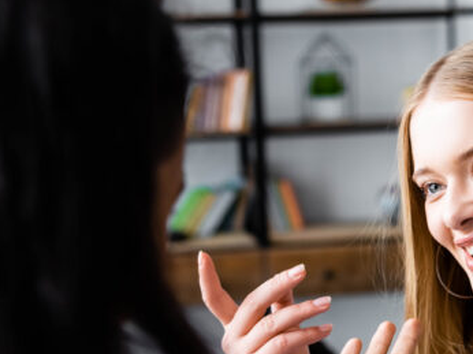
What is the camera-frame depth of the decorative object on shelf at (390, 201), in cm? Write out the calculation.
Edge pixels: (391, 182), (391, 225)
True span across the line of sight ≈ 18.2 cm
Apparent span = 225 - 182 = 43 px
Focal length ≈ 930 px
Distance from the camera = focal length · true span / apparent span = 930 · 18.2 / 43 = 393.6 cm
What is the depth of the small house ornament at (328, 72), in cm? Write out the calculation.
Edge pixels: (326, 32), (326, 122)
True span across the line of sight ≈ 39.7 cm
Apparent span = 122 - 32 = 90 px
Distance from the camera = focal length · true span / apparent span = 930 · 39.7 / 90 = 410.2 cm
